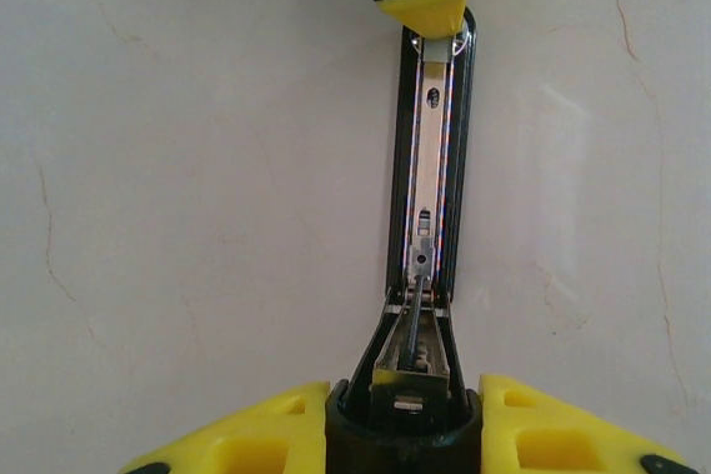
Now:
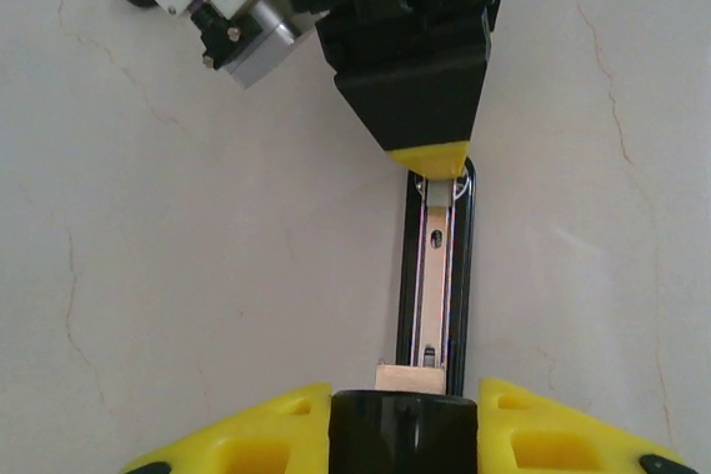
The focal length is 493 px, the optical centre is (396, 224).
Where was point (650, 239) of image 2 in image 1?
[654, 142]
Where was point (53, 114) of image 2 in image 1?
[5, 38]
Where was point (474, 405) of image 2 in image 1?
on the gripper
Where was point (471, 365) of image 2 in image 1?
[464, 284]
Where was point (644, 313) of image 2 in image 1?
[646, 222]
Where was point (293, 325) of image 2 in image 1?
[277, 251]
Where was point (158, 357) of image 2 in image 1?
[142, 290]
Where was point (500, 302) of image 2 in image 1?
[493, 216]
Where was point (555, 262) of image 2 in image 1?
[551, 171]
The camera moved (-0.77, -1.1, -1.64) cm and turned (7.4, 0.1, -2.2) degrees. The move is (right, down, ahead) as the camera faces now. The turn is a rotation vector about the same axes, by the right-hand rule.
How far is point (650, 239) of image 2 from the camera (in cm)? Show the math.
In image 1: (654, 142)
Lens distortion: small
With the camera's turn undone = (654, 142) rotated by (-7.4, -0.1, 2.2) degrees = (652, 216)
Disparity in y = 216 - 239 = -23 px
Pixels from centre = 216 - 224 = -8 px
Depth = (focal length * move down - pixels from centre * move ahead) / disparity = (493 * (-1.1) - (-8) * (-1.64)) / (-23) = (-542.3 - 13.12) / (-23) = -555.42 / (-23) = 24.1 cm
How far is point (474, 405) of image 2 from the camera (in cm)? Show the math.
In image 1: it moves with the camera, so can't triangulate
Depth ≈ 8.3 cm
